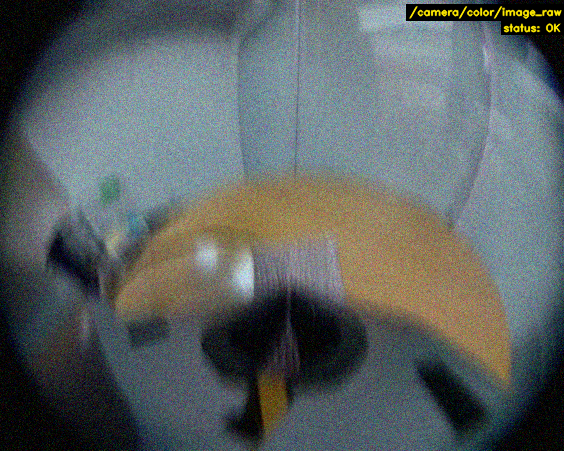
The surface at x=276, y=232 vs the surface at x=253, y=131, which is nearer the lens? The surface at x=276, y=232 is closer.
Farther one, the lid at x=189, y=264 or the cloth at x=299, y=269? The lid is the more distant one.
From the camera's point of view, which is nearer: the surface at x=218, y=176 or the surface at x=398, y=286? The surface at x=398, y=286 is in front.
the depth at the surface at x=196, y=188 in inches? I'd say 65 inches.
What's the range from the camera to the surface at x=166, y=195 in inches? Roughly 57 inches.
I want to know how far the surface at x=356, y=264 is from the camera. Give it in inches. About 8 inches.
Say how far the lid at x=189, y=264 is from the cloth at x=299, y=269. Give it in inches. My estimate is 8 inches.
